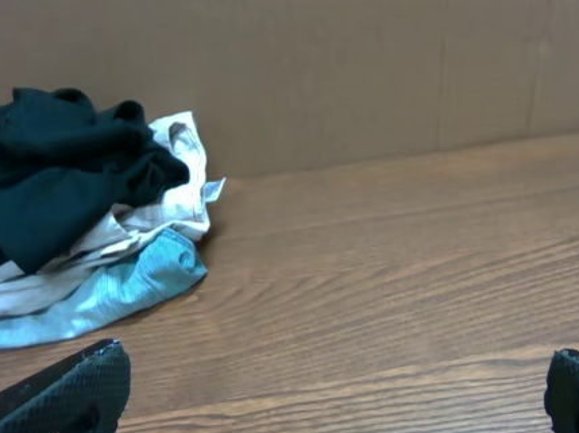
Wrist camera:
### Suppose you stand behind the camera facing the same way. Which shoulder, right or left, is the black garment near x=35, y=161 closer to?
left

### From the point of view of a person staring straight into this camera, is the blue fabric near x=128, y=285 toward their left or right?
right

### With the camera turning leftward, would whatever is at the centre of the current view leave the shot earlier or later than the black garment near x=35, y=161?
earlier

